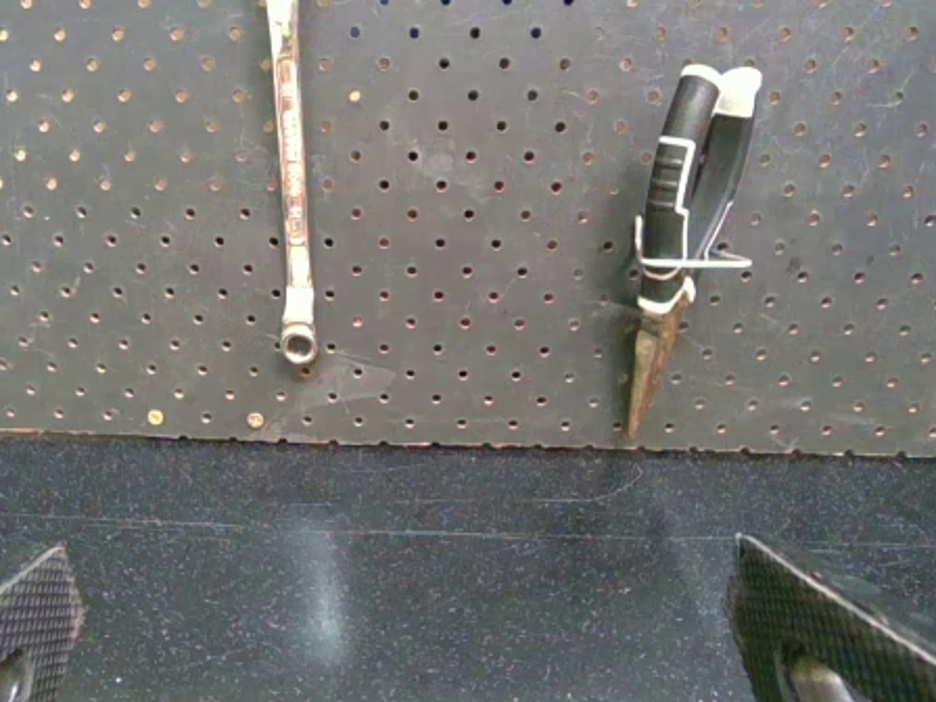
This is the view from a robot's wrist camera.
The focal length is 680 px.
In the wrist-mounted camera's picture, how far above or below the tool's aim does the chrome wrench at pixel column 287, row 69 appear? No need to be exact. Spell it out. up: forty-six millimetres
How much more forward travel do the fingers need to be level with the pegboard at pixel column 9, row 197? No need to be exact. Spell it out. two hundred thirty-three millimetres
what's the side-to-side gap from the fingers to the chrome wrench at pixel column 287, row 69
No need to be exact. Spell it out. left: fifty-seven millimetres
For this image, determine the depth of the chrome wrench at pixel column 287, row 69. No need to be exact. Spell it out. two hundred eighty-six millimetres
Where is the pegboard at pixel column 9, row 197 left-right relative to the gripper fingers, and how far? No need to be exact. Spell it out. left: one hundred ninety-five millimetres
